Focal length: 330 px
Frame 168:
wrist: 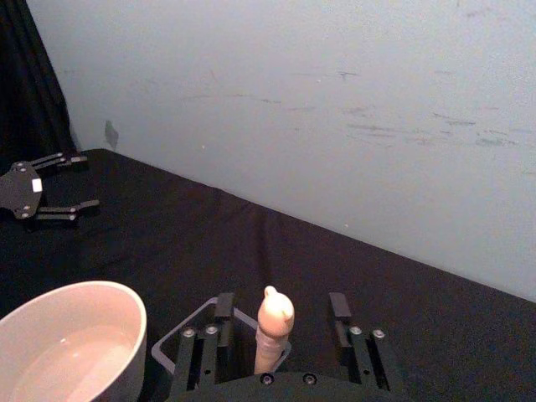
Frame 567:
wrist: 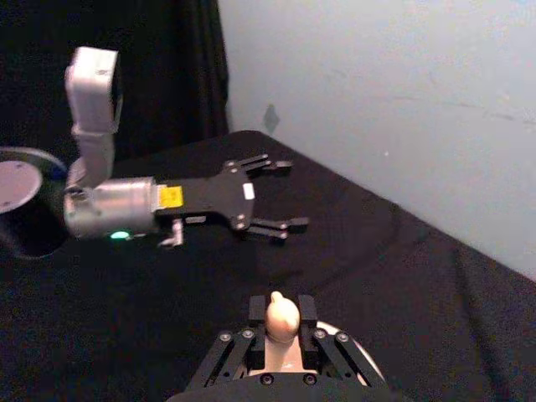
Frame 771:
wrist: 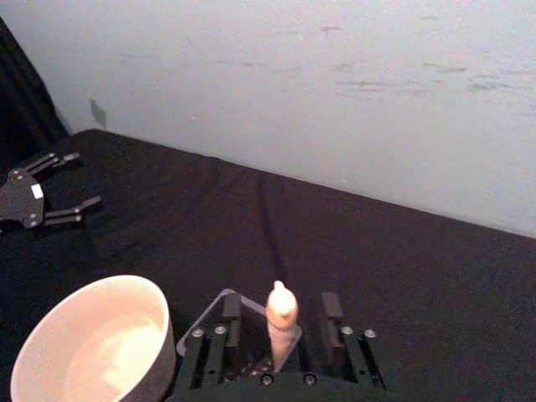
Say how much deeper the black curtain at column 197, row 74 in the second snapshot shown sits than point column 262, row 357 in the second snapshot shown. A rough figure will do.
72 centimeters
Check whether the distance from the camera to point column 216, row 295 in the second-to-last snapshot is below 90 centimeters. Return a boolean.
True
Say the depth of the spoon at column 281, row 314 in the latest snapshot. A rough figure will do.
16 centimeters
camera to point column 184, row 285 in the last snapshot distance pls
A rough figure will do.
39 centimeters
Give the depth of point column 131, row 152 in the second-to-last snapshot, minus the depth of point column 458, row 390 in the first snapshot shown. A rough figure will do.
61 centimeters
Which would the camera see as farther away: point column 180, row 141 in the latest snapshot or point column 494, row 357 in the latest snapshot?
Point column 180, row 141 in the latest snapshot
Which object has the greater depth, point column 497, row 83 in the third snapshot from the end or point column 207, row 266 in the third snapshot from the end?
Point column 207, row 266 in the third snapshot from the end
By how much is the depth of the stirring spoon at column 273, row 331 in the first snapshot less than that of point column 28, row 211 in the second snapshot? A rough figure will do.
11 centimeters
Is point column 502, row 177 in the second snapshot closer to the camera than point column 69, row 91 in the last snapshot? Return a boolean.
True
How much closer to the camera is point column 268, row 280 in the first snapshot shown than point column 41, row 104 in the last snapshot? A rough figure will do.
46 centimeters
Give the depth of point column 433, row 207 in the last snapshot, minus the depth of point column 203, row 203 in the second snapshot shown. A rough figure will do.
10 centimeters
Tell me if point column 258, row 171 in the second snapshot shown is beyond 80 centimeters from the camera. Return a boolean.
False
